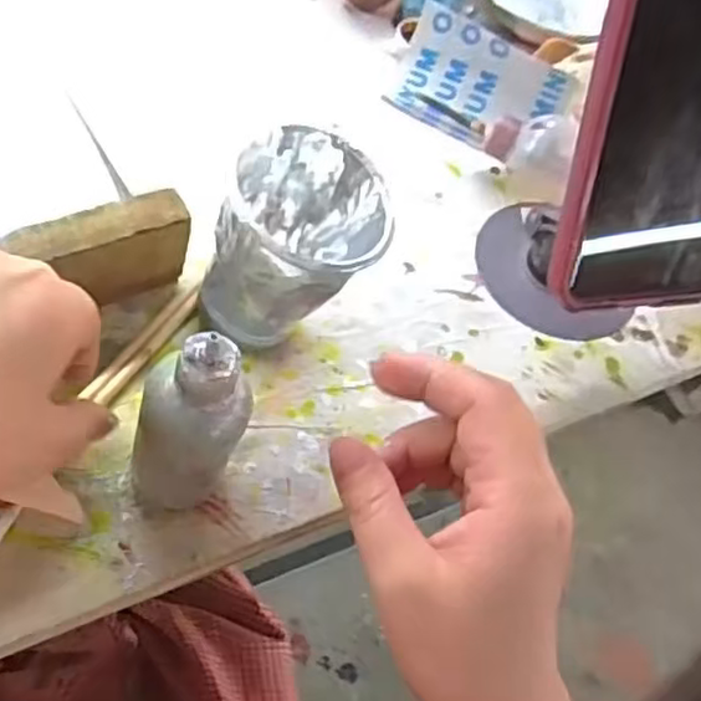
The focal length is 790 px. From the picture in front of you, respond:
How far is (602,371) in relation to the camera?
40.3 centimetres

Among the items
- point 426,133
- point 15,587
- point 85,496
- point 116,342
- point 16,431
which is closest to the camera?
point 16,431

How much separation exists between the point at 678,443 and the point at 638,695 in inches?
17.89

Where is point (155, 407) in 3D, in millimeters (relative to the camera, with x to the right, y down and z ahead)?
(-64, 19, 250)

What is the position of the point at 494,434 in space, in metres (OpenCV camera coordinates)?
(0.044, 0.029, 0.268)

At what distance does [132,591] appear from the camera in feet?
0.903

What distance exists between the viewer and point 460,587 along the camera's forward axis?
10.06 inches

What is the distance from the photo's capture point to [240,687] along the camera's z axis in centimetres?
43.1

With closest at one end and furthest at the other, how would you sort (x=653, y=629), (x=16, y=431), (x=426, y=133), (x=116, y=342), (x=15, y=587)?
(x=16, y=431)
(x=15, y=587)
(x=116, y=342)
(x=426, y=133)
(x=653, y=629)

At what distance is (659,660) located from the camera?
1.336 meters

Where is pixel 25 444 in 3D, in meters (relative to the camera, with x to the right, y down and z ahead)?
(-0.099, 0.028, 0.223)

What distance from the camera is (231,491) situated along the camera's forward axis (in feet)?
1.027

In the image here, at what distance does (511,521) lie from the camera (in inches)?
10.29

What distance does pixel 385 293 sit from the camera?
391 mm

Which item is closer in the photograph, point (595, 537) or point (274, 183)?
point (274, 183)

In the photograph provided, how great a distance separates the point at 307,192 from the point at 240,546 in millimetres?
148

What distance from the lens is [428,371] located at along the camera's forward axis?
0.928ft

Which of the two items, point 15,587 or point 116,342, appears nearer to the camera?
point 15,587

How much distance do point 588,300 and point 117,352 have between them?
200 mm

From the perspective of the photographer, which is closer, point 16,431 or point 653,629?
point 16,431

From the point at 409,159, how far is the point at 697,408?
1.235 metres

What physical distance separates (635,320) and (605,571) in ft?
3.513

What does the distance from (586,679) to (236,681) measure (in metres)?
0.974
